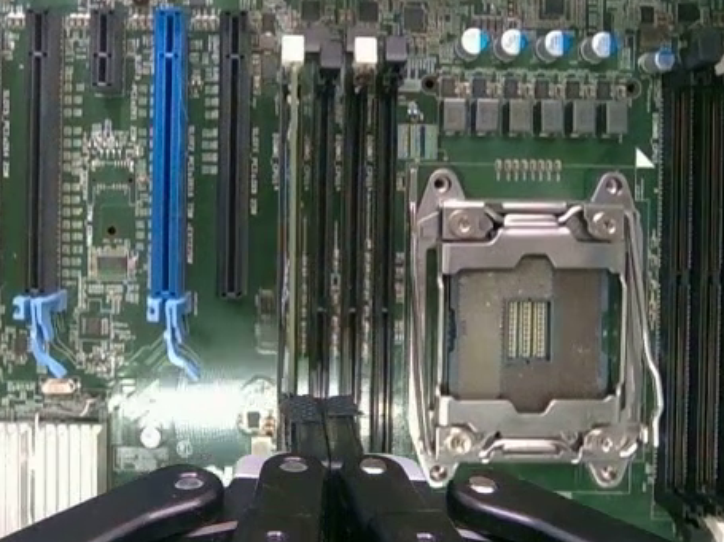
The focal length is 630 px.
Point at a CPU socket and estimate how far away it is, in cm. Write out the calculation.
Position in the image: (529, 326)
Endpoints: (533, 461), (539, 202)
Size in pixels = √((539 - 533)² + (461 - 202)²) = 259 px
Physical size ≈ 8.4 cm
Depth = focal length × physical size / size in pixels = 630 × 8.4 / 259 = 20.4 cm
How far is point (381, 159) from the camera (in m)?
0.204
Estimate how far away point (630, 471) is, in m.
0.206
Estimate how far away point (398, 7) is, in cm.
20.6
